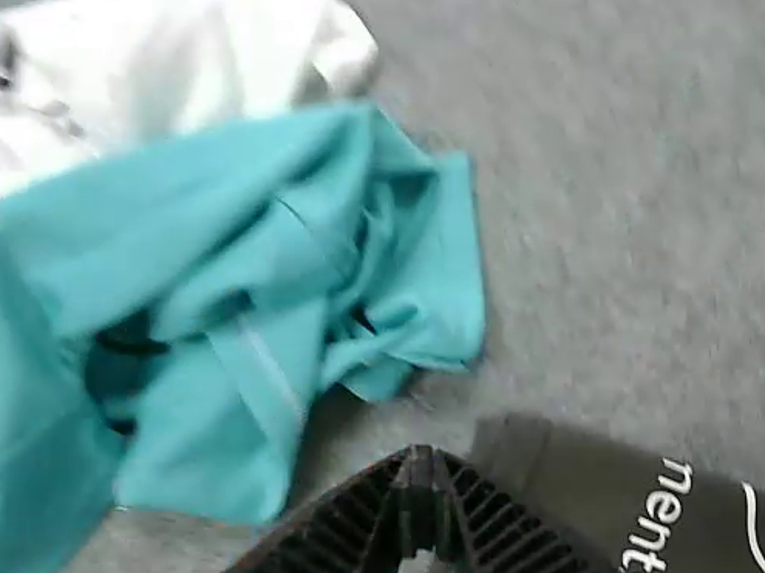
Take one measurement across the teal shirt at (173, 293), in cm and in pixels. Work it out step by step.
Actual span ~ 14.6 cm
Endpoints: (112, 157), (273, 517)
Span in pixels = sqrt((273 - 112)**2 + (517 - 157)**2) = 394 px
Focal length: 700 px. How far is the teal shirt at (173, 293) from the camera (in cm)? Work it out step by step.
Distance = focal length * actual span / span in pixels = 700 * 14.6 / 394 = 25.9 cm
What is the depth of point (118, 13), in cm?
27.3
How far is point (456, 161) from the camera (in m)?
0.30
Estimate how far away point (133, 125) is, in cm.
28.0
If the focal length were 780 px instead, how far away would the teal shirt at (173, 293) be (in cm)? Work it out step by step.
Distance = focal length * actual span / span in pixels = 780 * 14.6 / 394 = 28.9 cm
